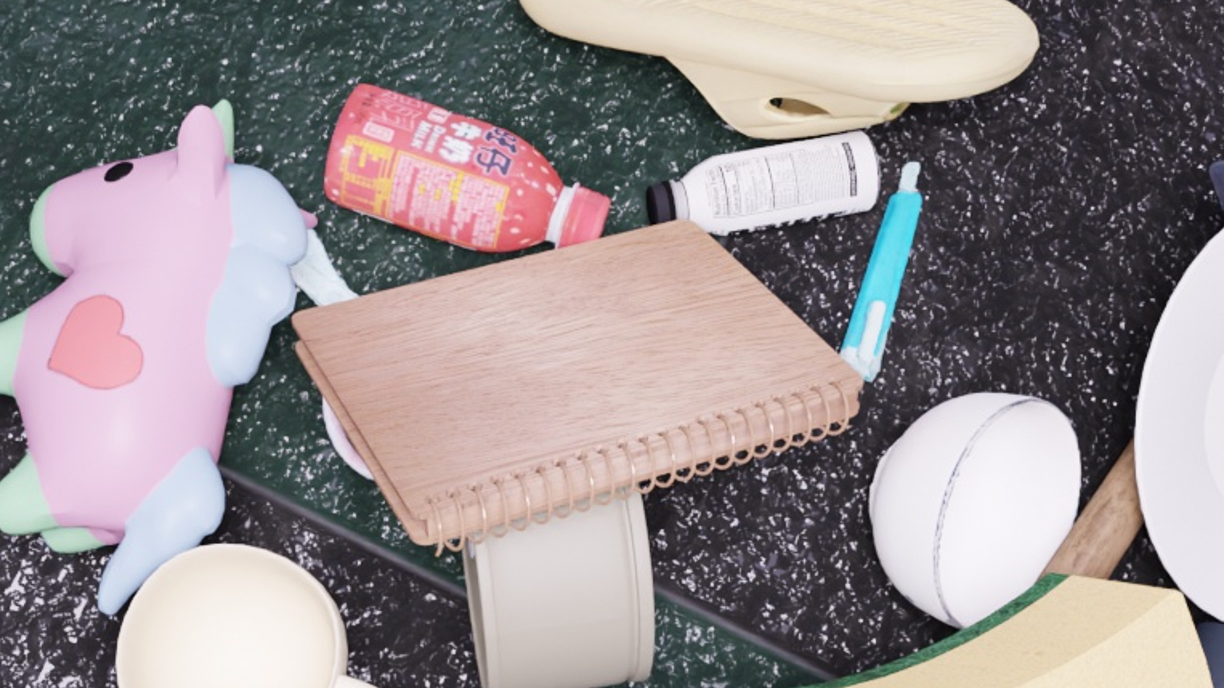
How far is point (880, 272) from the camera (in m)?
0.757
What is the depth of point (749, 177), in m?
0.733
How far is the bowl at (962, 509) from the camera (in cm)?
70.9
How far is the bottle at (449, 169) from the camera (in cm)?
73.6
